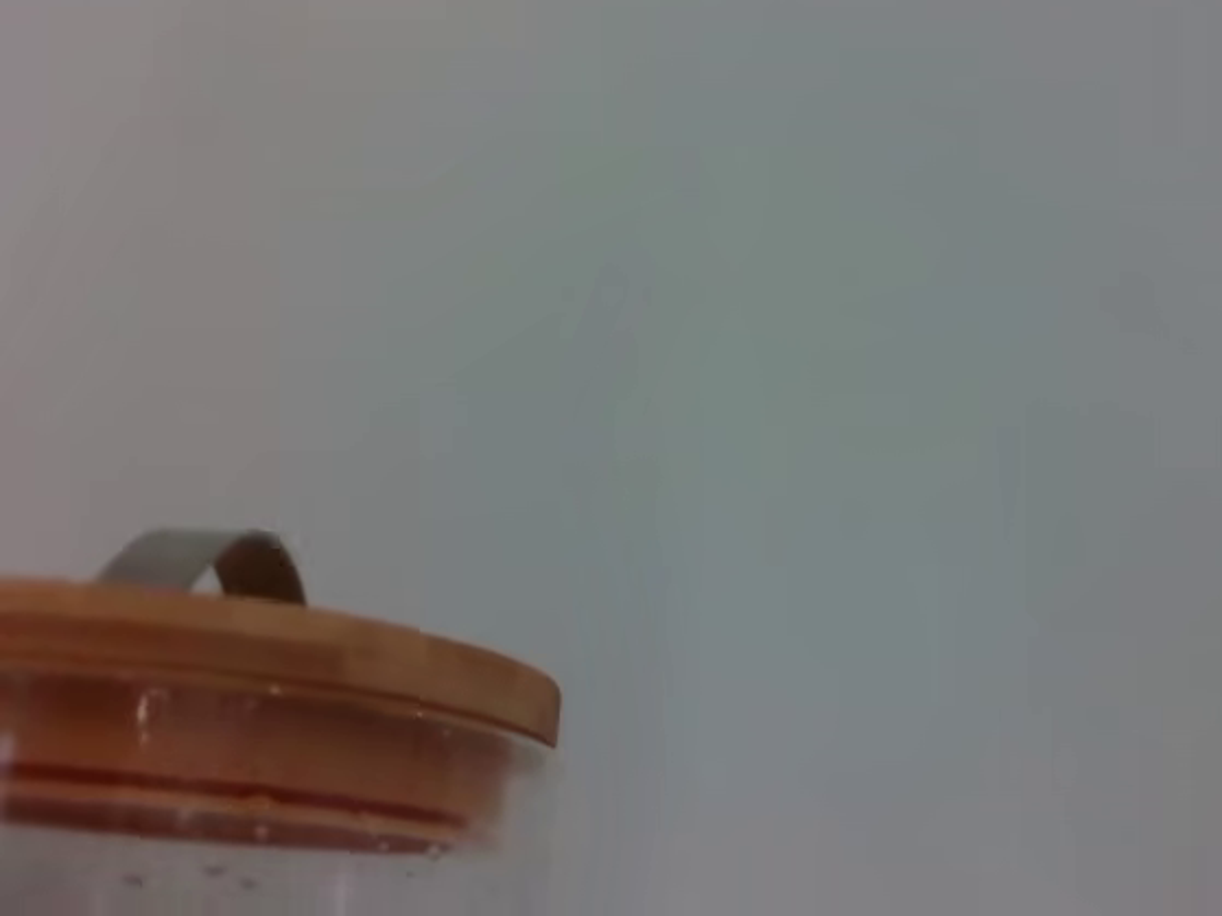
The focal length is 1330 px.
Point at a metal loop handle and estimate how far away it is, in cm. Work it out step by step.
Pixel: (254, 567)
Opposite edges: (124, 550), (296, 569)
Apparent span = √((296 − 124)² + (569 − 550)²) = 173 px
True span ≈ 3.8 cm
Depth = focal length × true span / apparent span = 1330 × 3.8 / 173 = 29.2 cm
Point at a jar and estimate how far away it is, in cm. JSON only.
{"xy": [245, 750], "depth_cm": 24.0}
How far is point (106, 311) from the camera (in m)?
0.436
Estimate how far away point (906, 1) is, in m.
0.491
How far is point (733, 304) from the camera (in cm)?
46.6
